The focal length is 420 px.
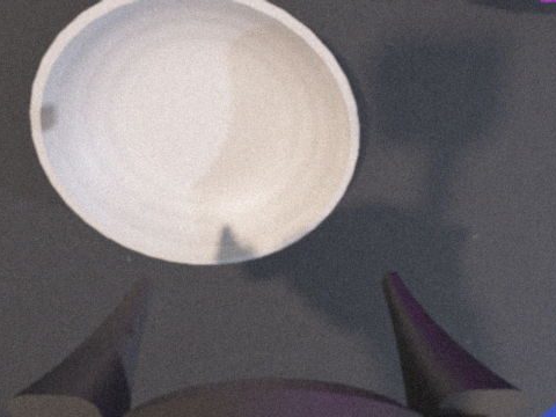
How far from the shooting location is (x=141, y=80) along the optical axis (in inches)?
6.34

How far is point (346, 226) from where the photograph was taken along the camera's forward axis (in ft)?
0.734

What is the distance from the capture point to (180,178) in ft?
0.629

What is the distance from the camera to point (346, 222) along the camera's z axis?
22.2 cm

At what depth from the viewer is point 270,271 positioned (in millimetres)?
243

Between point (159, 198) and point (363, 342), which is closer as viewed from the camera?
point (159, 198)

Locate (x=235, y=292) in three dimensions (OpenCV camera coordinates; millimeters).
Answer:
(-25, 51, 253)

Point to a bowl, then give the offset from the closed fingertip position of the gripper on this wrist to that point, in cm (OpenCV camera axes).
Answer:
(195, 126), offset (-3.1, -5.8, 3.5)

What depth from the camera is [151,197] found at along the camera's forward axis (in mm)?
190

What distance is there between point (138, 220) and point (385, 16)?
0.431 feet

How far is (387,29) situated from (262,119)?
0.059 m

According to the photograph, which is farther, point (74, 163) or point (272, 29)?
point (74, 163)

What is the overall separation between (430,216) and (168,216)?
134 mm

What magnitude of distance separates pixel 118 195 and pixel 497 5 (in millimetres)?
168

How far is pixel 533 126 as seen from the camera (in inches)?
7.54

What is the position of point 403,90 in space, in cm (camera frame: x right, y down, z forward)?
(5.2, -4.9, 17.6)

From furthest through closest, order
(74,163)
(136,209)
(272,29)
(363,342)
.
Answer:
(363,342), (136,209), (74,163), (272,29)

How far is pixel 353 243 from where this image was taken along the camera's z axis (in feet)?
0.763
